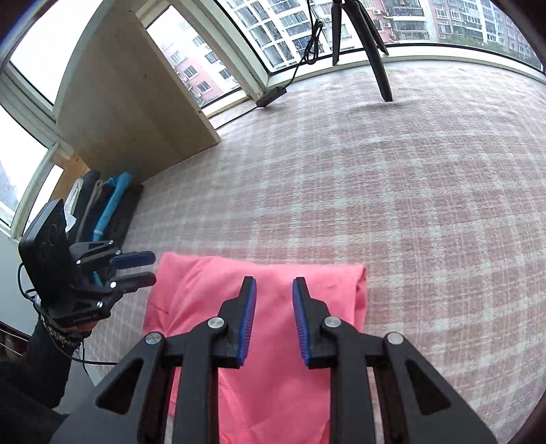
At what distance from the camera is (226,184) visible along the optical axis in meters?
0.294

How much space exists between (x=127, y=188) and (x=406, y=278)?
0.599 meters

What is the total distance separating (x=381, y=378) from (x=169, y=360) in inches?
3.15

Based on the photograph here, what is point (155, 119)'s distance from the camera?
0.341 meters

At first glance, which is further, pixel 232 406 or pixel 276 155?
pixel 276 155

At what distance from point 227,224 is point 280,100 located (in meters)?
0.251

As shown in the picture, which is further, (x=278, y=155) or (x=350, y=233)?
(x=278, y=155)

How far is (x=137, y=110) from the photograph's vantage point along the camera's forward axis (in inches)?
12.78

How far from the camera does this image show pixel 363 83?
261 millimetres

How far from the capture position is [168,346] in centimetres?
6.5

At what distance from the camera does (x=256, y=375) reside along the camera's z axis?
5.44 inches

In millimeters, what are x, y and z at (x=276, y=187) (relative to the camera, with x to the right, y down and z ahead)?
(3, -46, 246)

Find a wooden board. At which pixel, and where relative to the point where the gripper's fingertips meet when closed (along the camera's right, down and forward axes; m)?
(137, 102), offset (-0.282, -0.291, 0.180)

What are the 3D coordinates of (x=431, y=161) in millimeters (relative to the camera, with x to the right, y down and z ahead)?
(162, -67, 164)

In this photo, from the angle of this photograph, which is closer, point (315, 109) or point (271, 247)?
point (271, 247)

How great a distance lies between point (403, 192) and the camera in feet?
0.553

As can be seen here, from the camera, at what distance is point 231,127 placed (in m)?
0.370

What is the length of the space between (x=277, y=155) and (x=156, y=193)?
11.66 inches
